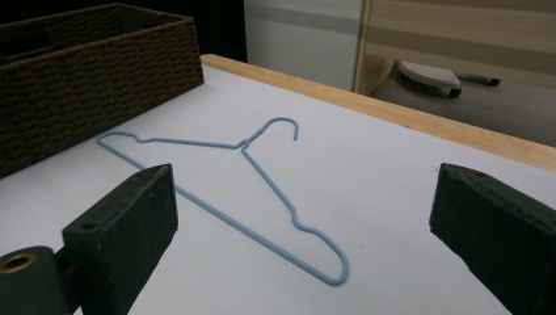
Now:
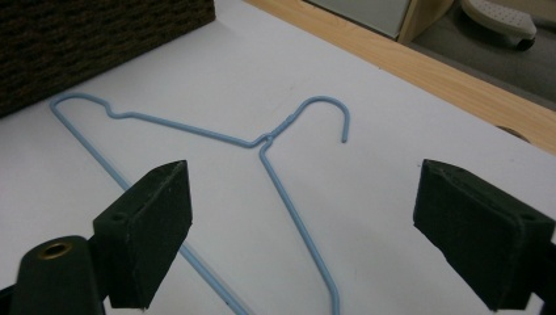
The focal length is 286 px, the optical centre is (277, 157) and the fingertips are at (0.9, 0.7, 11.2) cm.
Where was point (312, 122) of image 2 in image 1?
[274, 131]
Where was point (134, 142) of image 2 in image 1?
[157, 154]
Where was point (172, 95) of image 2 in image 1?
[179, 126]
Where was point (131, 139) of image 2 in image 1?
[155, 152]
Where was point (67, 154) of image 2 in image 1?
[113, 165]
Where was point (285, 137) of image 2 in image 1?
[257, 140]
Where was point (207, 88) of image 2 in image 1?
[203, 121]
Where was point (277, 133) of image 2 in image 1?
[252, 139]
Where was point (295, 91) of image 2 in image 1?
[262, 116]
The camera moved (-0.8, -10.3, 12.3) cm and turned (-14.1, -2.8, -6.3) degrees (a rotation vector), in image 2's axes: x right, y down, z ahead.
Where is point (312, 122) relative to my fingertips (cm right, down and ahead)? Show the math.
In image 1: (274, 131)
Lens distortion: small
Corrected for the turn = (274, 131) rotated by (14.1, 2.8, 6.3) degrees = (295, 58)
Parallax in y = 58 - 122 = -64 px
Pixels from centre = 58 - 157 = -99 px
Depth = (focal length * move down - pixels from centre * move ahead) / parallax = (286 * (-10.3) - (-99) * 12.3) / (-64) = (-2945.8 - (-1217.7)) / (-64) = -1728.1 / (-64) = 27.0 cm
Right of the camera = (x - centre x) * depth / focal length = (312 - 277) * 27.0 / 286 = 3.3 cm
Down from the camera = (y - centre y) * depth / focal length = (122 - 157) * 27.0 / 286 = -3.3 cm
From the fingertips = (right, down, depth) - fingertips = (3.3, -3.3, 27.0) - (0.9, 0.7, 11.2) = (2.4, -4.0, 15.8) cm
If I closed now, would that point be between the fingertips? no
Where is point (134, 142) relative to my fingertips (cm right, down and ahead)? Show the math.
In image 1: (157, 154)
Lens distortion: small
Corrected for the turn = (157, 154) rotated by (14.1, 2.8, 6.3) degrees = (174, 70)
Parallax in y = 70 - 142 = -72 px
Pixels from centre = 70 - 157 = -87 px
Depth = (focal length * move down - pixels from centre * move ahead) / parallax = (286 * (-10.3) - (-87) * 12.3) / (-72) = (-2945.8 - (-1070.1)) / (-72) = -1875.7 / (-72) = 26.1 cm
Right of the camera = (x - centre x) * depth / focal length = (134 - 277) * 26.1 / 286 = -13.1 cm
Down from the camera = (y - centre y) * depth / focal length = (142 - 157) * 26.1 / 286 = -1.4 cm
From the fingertips = (right, down, depth) - fingertips = (-13.1, -1.4, 26.1) - (0.9, 0.7, 11.2) = (-14.0, -2.1, 14.9) cm
If I closed now, would that point be between the fingertips? no
